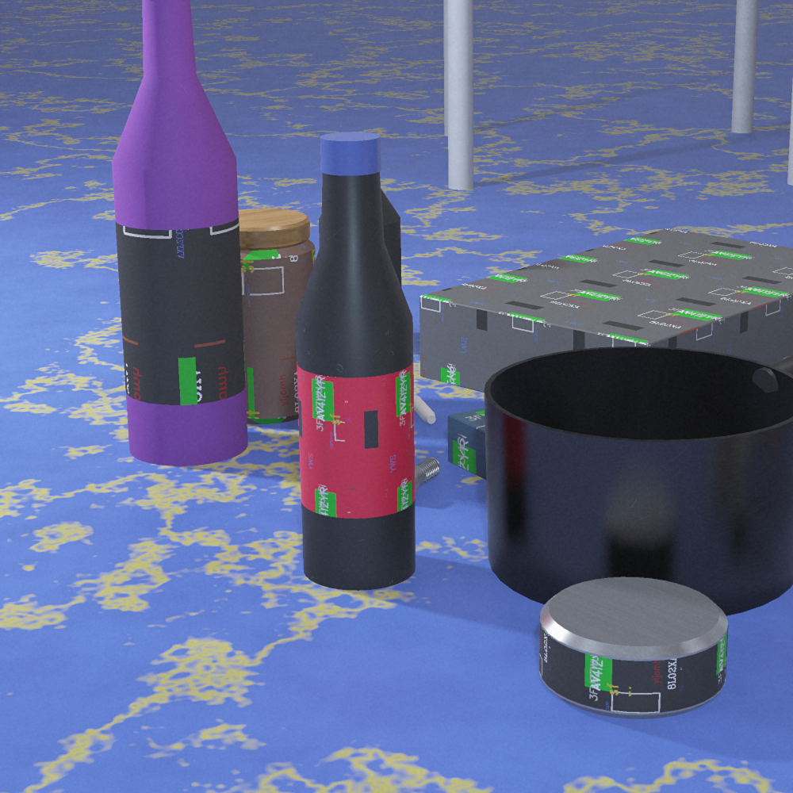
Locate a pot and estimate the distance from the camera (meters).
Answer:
(641, 488), 0.860 meters

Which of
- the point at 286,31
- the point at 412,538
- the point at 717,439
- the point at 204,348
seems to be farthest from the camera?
the point at 286,31

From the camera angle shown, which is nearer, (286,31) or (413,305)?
(413,305)

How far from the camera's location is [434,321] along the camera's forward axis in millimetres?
1273

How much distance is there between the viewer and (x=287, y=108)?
263.5 centimetres

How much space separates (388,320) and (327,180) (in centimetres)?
7.6

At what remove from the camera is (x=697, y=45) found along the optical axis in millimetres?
3365

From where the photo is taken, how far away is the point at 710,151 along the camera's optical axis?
2.214 m

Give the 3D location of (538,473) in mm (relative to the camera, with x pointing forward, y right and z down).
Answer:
(885, 71, 38)

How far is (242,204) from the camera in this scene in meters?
1.927

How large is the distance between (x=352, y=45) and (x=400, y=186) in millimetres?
1500

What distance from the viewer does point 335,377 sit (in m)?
0.893

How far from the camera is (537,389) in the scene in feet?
3.274

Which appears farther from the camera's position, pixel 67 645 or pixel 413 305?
pixel 413 305

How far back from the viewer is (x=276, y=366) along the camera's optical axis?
1.178 metres

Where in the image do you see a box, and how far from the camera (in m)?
[614, 305], 1.242 m

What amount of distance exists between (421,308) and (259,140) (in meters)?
1.120

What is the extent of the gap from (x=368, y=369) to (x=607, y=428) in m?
0.192

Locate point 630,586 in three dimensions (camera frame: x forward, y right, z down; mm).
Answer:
(838, 110, 89)
